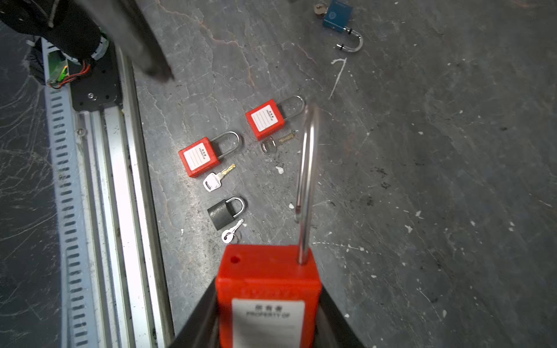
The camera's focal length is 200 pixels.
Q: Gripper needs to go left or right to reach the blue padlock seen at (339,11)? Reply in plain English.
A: Hmm, right.
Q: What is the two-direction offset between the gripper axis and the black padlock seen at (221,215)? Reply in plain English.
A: The alignment correction needed for the black padlock seen at (221,215) in the gripper's own frame is 5.9 centimetres to the left and 8.2 centimetres down.
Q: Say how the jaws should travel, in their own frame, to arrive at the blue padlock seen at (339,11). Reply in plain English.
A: In the gripper frame, the offset from the fingertips to the blue padlock seen at (339,11) is 11.7 centimetres to the right, 16.1 centimetres up and 31.1 centimetres forward.
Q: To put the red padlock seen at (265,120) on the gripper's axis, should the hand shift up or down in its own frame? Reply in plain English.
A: For pointing at the red padlock seen at (265,120), the required vertical shift in the gripper frame is up.
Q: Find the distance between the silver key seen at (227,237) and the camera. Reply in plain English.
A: The silver key seen at (227,237) sits about 27.8 centimetres away.
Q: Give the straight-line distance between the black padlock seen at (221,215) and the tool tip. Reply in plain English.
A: 18.7 centimetres away.
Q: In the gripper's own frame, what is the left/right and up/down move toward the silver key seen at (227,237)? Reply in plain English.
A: To center the silver key seen at (227,237) on the tool axis, the gripper moves 5.3 centimetres to the left and 11.2 centimetres down.
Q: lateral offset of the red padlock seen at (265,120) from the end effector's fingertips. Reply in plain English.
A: I'd say 0.2 centimetres to the right.
